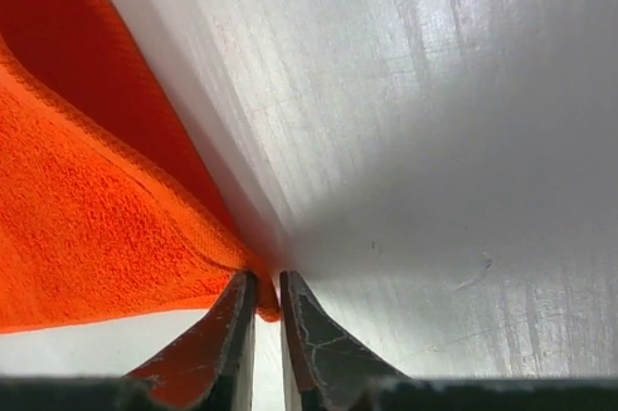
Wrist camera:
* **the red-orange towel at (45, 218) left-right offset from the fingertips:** 3.2 inches left
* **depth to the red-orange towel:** 7.8 inches
